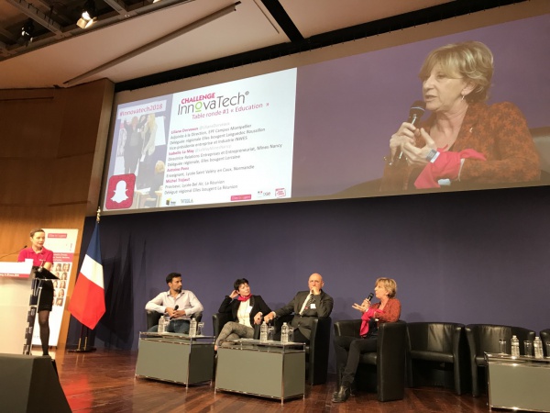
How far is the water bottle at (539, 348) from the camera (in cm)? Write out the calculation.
Edges: (537, 335), (539, 358)
Physical span ≈ 16.0 cm
Apparent span = √((539 - 537)² + (358 - 335)²) = 23 px
Focal length ≈ 460 px
Distance = focal length × physical span / apparent span = 460 × 16.0 / 23 = 320.0 cm
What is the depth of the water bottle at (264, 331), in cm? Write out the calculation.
Edges: (264, 321), (263, 341)
Physical span ≈ 16.2 cm
Apparent span = √((264 - 263)² + (341 - 321)²) = 20 px
Distance = focal length × physical span / apparent span = 460 × 16.2 / 20 = 372.6 cm
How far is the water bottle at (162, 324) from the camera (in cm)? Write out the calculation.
Edges: (163, 315), (161, 332)
Physical span ≈ 16.2 cm
Apparent span = √((163 - 161)² + (332 - 315)²) = 17 px
Distance = focal length × physical span / apparent span = 460 × 16.2 / 17 = 438.4 cm
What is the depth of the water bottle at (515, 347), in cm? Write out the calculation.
Edges: (515, 335), (515, 357)
Physical span ≈ 15.9 cm
Apparent span = 357 - 335 = 22 px
Distance = focal length × physical span / apparent span = 460 × 15.9 / 22 = 332.5 cm
